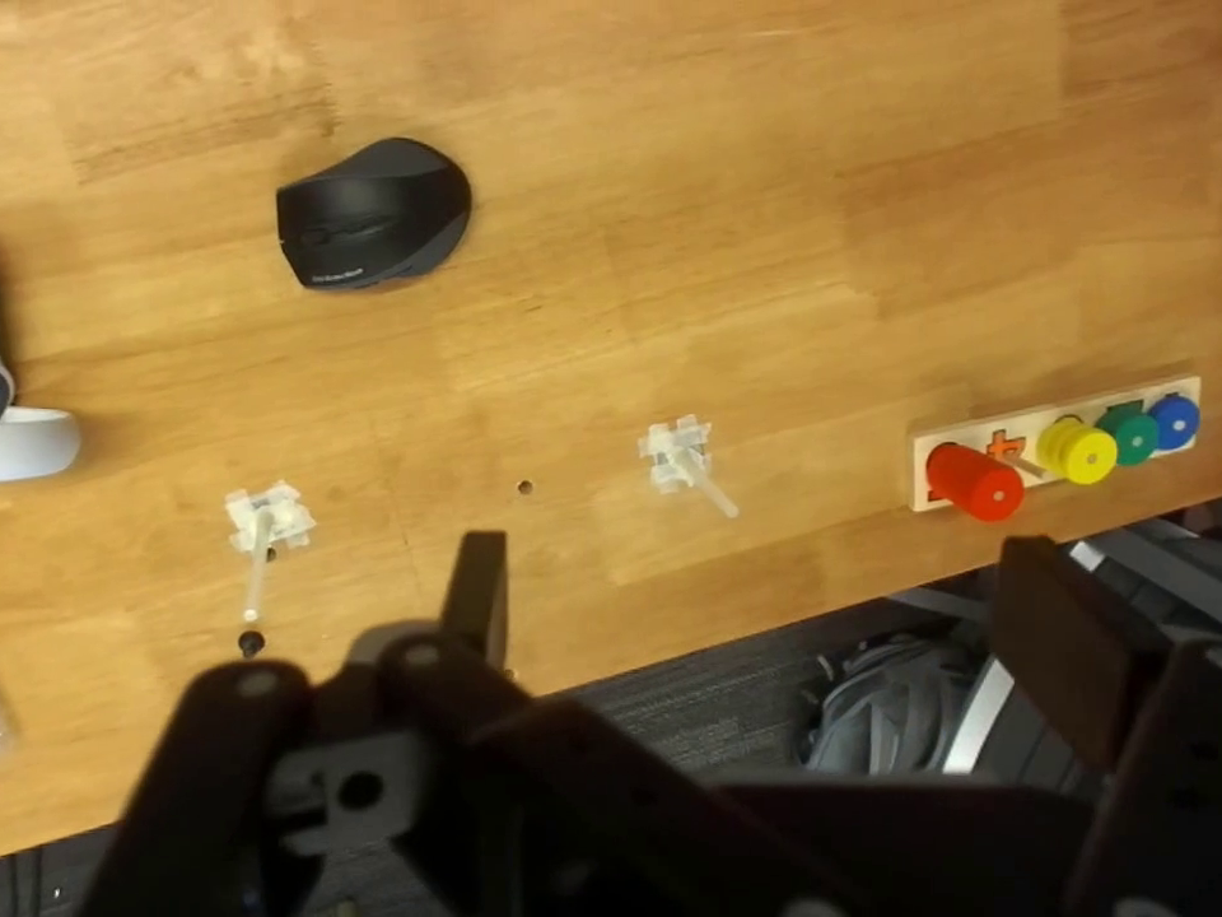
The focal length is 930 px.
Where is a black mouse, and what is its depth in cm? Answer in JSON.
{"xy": [371, 214], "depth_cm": 47.5}
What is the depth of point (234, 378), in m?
0.523
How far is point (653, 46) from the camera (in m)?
0.510
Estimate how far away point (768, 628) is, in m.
0.649
